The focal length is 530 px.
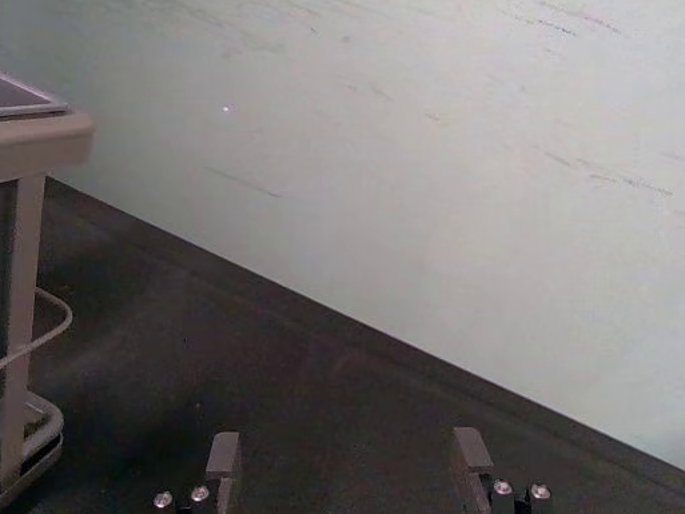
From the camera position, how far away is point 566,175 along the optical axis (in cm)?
62.0

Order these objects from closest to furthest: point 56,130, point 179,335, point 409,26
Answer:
point 56,130, point 179,335, point 409,26

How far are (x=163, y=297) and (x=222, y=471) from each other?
0.248 metres

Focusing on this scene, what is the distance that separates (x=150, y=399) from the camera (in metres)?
0.287

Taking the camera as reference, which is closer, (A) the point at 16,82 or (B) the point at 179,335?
(A) the point at 16,82

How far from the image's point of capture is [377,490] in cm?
29.0

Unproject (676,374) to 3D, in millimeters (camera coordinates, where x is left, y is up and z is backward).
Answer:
(-410, -145, -670)

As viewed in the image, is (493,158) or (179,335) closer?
(179,335)

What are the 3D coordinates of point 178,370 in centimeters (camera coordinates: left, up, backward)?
(10.0, -6.9, -31.3)

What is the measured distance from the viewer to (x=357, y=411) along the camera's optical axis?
0.334 m

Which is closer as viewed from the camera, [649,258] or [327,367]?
[327,367]

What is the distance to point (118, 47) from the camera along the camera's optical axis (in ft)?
2.305

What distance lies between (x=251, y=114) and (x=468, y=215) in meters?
0.310

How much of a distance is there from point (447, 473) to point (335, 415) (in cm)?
7.4

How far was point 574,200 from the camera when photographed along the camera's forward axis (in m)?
0.627

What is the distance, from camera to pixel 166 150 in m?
0.741

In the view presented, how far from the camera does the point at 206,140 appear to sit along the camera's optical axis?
0.721 metres

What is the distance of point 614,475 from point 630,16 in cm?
44.8

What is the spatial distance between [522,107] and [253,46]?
33.6 centimetres

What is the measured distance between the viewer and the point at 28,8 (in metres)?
0.715

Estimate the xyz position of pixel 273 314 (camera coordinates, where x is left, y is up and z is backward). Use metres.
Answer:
(0.052, -0.043, -0.394)

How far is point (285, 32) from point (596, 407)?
2.073ft

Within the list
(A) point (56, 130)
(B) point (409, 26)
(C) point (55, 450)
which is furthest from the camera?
(B) point (409, 26)
